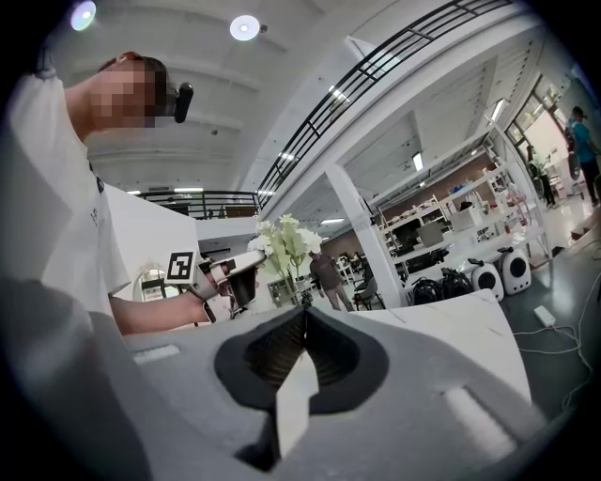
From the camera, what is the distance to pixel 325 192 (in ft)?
10.271

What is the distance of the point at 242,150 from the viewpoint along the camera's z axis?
4.179 meters

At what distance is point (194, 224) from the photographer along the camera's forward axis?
1.408 m

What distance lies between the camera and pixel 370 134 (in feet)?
5.077

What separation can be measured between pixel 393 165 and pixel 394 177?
0.534m

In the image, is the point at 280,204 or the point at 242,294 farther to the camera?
the point at 280,204

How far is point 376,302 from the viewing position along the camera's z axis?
2665 millimetres

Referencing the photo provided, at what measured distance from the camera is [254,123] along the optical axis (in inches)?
137.70

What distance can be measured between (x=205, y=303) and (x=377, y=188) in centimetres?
462.9

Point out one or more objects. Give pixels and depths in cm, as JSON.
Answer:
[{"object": "flowers", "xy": [283, 243], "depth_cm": 27.1}]

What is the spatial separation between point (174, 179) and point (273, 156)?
166.29 inches

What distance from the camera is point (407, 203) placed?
496.2 cm

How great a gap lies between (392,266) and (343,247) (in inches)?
169.68

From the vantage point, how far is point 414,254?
1.446 m

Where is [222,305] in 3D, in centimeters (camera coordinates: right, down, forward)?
(-14.2, 12.1, 21.9)

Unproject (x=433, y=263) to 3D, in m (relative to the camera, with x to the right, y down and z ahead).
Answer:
(2.296, 0.451, 1.935)

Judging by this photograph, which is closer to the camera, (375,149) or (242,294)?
(242,294)

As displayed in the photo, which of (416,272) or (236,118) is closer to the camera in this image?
(416,272)
